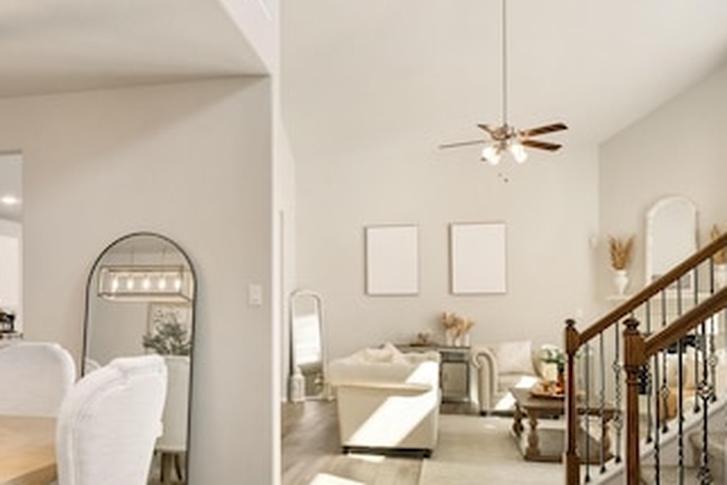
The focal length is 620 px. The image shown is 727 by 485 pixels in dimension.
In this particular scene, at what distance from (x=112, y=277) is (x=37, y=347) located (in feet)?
3.59

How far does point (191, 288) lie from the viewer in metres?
3.69

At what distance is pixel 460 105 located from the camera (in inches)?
297

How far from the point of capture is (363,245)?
856 cm

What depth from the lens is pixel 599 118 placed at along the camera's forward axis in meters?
7.92

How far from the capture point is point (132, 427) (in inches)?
65.2

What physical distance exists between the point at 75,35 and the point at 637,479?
322 cm

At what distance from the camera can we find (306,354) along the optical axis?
26.7 ft

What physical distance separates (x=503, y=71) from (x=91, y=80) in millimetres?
4499

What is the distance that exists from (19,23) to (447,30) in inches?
166

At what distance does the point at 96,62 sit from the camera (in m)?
3.46

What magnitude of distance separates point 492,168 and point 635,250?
1991 mm

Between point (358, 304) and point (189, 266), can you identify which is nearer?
point (189, 266)

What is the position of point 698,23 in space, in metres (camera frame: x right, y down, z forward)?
(3.22, -2.08, 6.75)

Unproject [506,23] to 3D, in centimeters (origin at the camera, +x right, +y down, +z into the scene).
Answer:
(128, -200, 624)

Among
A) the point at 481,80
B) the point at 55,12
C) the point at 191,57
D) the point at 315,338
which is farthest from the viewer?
the point at 315,338

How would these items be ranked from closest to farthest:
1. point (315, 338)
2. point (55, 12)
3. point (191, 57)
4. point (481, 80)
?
point (55, 12)
point (191, 57)
point (481, 80)
point (315, 338)

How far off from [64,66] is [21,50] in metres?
0.28

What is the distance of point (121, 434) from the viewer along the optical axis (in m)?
1.61

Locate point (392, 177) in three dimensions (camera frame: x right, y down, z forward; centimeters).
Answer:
(34, -83, 862)

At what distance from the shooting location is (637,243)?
26.2 ft

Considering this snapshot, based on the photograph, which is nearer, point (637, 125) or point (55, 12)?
point (55, 12)

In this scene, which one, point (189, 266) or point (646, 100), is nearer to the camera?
point (189, 266)
